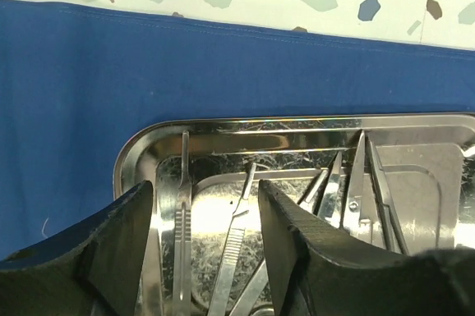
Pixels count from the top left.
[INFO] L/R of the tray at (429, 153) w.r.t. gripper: right
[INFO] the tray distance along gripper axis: 0.04 m
